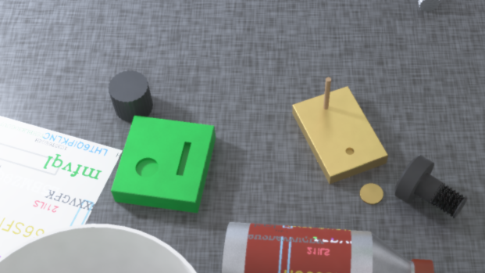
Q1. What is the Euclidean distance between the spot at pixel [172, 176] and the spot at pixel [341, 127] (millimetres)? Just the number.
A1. 145

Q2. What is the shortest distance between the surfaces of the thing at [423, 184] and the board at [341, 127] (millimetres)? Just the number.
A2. 23

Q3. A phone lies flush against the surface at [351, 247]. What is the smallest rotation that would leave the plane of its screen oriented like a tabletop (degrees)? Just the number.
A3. 13

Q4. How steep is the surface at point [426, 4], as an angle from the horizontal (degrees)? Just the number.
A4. 90

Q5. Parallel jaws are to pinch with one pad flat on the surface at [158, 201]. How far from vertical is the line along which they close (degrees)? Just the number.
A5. 89

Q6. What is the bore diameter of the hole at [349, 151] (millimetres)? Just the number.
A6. 7

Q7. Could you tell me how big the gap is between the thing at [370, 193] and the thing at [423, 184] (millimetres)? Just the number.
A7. 11

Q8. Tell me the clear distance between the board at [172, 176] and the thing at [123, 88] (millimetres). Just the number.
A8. 6

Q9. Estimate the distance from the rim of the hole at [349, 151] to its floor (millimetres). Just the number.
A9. 4

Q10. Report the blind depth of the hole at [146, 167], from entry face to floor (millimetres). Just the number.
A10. 3

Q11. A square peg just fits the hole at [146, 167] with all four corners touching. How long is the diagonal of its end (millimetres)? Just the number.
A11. 18

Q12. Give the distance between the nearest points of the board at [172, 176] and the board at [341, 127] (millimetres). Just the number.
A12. 69

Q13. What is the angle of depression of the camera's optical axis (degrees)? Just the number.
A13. 56

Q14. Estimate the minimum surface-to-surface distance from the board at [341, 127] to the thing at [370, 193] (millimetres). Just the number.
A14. 12

